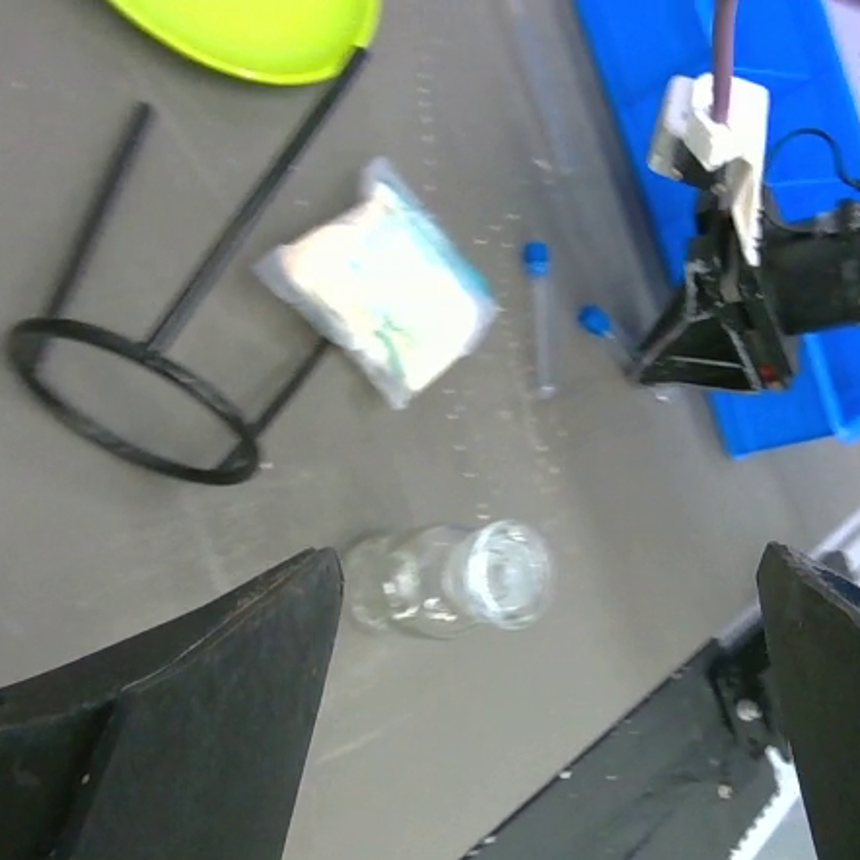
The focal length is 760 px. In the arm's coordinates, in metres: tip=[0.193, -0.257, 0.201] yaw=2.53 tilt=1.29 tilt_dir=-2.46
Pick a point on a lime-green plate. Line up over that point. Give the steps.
Lime-green plate: pixel (255, 39)
Spot straight below the gripper: (204, 629)
Error right in the image ≈ -0.019 m (measured in the arm's xy plane; from this camera angle, the point appears right of the landing spot)
Error up in the image ≈ 0.252 m
Image right, in the arm's axes = (cos(yaw), sin(yaw)) = (cos(2.53), sin(2.53)) = (-0.819, 0.574)
Image up, in the arm's axes = (-sin(yaw), cos(yaw)) = (-0.574, -0.819)
Move = error right * image right + error up * image up = -0.019 * (-0.819, 0.574) + 0.252 * (-0.574, -0.819) = (-0.129, -0.217) m
Target = tip + move = (0.193, -0.257) + (-0.129, -0.217) = (0.064, -0.474) m
Distance to move = sqrt((-0.129)^2 + (-0.217)^2) = 0.252 m
Already lined up (within 0.02 m)? 0.252 >= 0.02, so no
